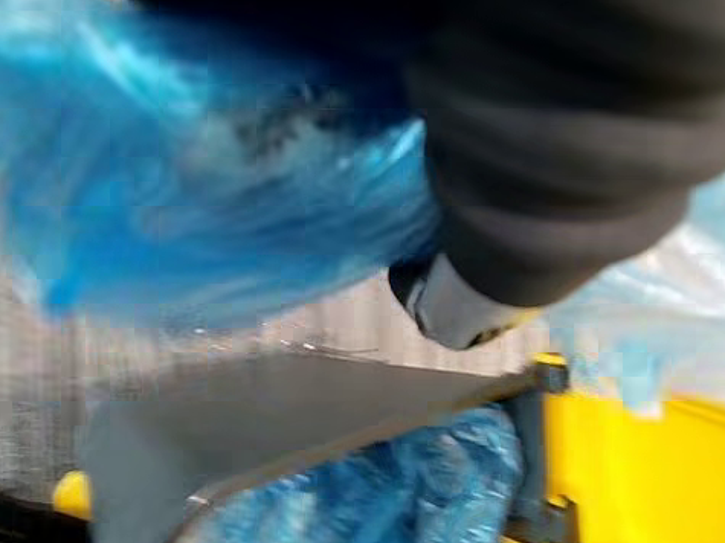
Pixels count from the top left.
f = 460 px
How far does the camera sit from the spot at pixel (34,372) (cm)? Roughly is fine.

44 centimetres

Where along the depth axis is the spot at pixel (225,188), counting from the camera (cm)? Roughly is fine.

8 centimetres

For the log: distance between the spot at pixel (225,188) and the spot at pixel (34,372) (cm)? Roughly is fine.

47 centimetres

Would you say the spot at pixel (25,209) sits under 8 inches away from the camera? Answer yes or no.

Yes

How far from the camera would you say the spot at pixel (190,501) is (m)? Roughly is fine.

0.16 metres

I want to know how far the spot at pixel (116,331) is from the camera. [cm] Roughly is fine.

49 centimetres

